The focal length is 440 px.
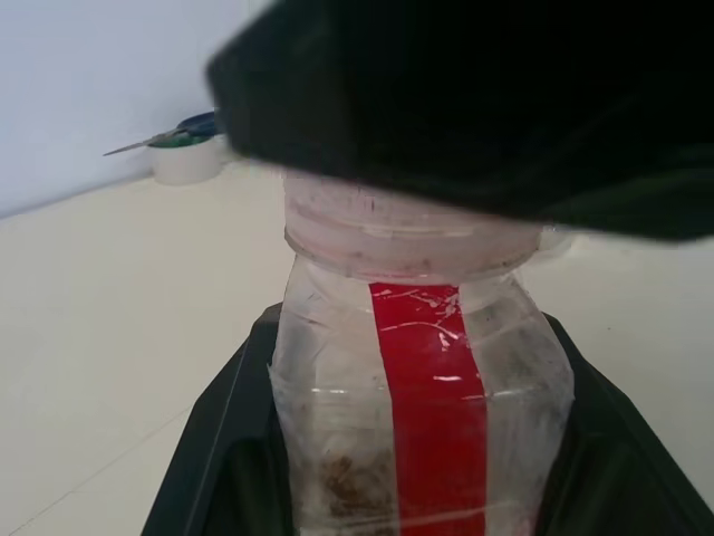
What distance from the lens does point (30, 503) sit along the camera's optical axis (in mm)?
200

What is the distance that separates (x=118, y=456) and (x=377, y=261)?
219mm

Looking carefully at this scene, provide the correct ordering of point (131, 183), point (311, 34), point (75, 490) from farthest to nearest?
point (131, 183), point (75, 490), point (311, 34)

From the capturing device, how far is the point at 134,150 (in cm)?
55.6

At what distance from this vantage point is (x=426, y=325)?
61 mm

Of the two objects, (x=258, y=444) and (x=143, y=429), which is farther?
(x=143, y=429)

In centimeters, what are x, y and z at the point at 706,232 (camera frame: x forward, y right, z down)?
(6.1, 4.9, -0.6)

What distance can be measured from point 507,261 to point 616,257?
34.4cm

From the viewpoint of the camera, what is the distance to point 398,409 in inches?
2.25

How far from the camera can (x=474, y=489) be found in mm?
61

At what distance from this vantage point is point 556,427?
0.197 ft

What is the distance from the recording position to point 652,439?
0.060 meters

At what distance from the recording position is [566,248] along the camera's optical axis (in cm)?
36.5

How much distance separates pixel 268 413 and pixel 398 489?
0.021 metres

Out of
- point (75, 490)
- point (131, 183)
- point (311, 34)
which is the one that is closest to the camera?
point (311, 34)

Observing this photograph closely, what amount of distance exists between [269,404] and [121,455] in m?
0.202

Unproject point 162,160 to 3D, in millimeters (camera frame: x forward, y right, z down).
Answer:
(530, -233, -135)

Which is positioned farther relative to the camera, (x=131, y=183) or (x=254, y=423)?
(x=131, y=183)

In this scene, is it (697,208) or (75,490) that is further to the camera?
(75,490)

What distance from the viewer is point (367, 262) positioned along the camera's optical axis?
61 mm

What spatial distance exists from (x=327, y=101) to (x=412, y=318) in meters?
0.031

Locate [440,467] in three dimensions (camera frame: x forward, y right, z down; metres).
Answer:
(0.059, 0.011, 0.026)

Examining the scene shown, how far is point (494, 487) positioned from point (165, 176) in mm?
561
